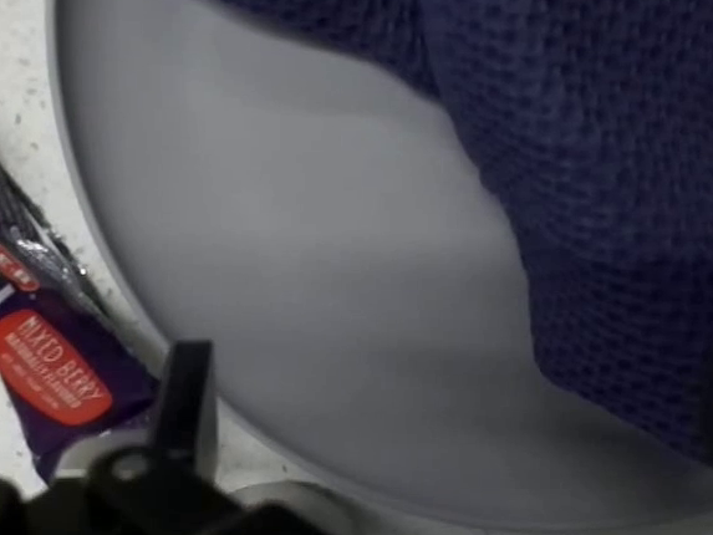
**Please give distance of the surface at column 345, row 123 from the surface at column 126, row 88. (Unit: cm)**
The distance is about 5.7 centimeters.

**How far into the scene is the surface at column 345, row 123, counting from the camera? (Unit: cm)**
Close to 23.9 centimeters.

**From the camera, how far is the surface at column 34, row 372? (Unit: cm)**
The surface at column 34, row 372 sits about 22.6 centimeters away.

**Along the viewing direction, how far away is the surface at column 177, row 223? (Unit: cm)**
23.9 centimeters from the camera.

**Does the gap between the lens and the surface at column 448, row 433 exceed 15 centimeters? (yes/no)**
Yes.

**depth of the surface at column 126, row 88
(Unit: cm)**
That's 22.7 centimeters.

